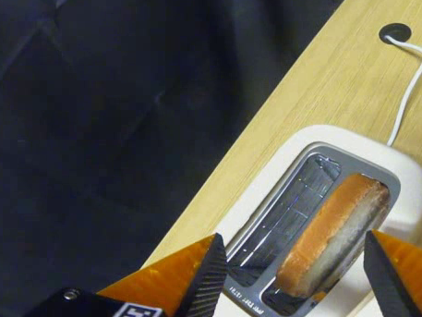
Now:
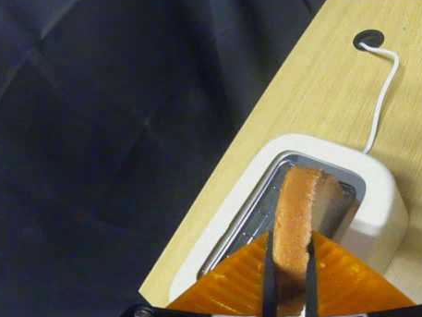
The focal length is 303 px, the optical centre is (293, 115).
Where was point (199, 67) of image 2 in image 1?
[216, 48]
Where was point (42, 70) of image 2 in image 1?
[54, 43]
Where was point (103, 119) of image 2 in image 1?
[113, 96]
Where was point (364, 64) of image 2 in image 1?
[389, 57]
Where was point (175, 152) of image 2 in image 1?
[184, 134]
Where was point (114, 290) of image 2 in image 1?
[108, 272]
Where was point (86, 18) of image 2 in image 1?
out of view
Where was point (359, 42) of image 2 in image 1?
[385, 34]
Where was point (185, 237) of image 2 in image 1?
[190, 222]
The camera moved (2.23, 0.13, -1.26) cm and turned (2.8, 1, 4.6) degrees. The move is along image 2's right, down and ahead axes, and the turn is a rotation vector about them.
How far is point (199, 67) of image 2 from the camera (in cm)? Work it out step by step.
Match in image 1: (216, 48)
Lens distortion: too large to triangulate
Depth by eye ≈ 82.0 cm
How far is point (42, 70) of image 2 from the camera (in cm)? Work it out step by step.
Match in image 1: (54, 43)
Lens distortion: too large to triangulate
Depth by eye ≈ 48.6 cm
